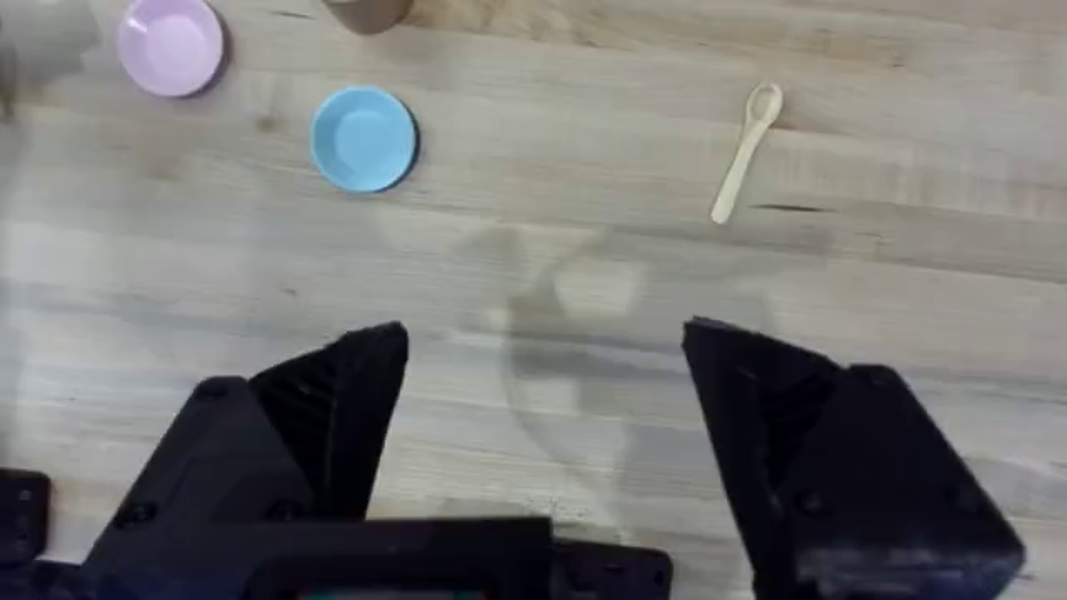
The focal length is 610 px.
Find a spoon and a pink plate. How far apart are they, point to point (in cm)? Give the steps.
Spoon: at (764, 99), depth: about 45.8 cm
Pink plate: at (172, 44), depth: about 46.1 cm
Gap across the image: about 44.9 cm
Depth gap = 46.1 - 45.8 = 0.3 cm
Straight-line distance = sqrt(gap across the image^2 + depth gap^2) = sqrt(44.9^2 + 0.3^2) = 44.9 cm
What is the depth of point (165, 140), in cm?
47.0
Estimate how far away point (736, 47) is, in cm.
45.9
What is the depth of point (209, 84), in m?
0.467
